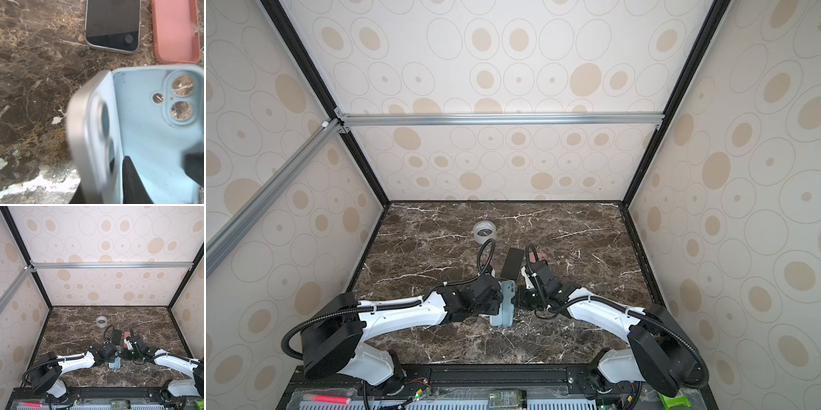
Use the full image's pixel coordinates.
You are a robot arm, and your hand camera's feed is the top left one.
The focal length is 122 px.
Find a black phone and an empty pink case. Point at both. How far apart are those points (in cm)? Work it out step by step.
Black phone: at (112, 20), depth ~ 15.5 cm
Empty pink case: at (175, 24), depth ~ 18.7 cm
Offset across the image ~ 9.8 cm
Depth offset = 18.7 - 15.5 = 3.2 cm
Distance = sqrt(offset across the image**2 + depth offset**2) = sqrt(9.8**2 + 3.2**2) = 10.3 cm
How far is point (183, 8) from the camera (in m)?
0.19
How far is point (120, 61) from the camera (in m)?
0.16
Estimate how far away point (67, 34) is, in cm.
14.7
